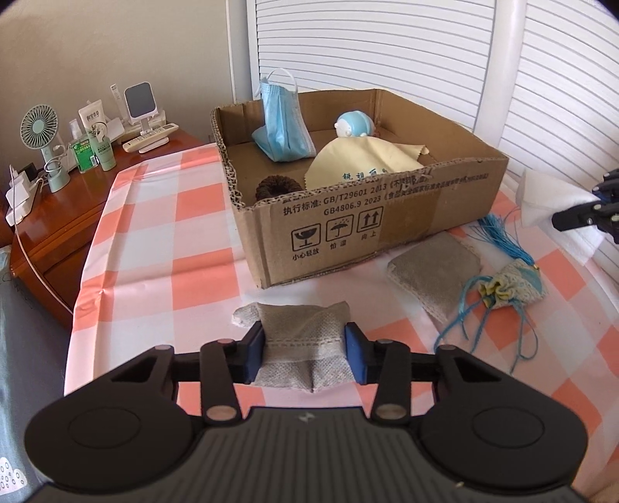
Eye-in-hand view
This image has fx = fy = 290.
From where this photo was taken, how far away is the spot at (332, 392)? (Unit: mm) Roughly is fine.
163 mm
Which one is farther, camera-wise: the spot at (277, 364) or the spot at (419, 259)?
The spot at (419, 259)
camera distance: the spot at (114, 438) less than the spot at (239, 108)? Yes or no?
Yes
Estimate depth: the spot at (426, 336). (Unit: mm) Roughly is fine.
184 mm
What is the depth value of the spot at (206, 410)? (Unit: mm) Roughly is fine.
60 mm
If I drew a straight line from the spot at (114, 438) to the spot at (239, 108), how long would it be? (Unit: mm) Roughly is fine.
371 mm
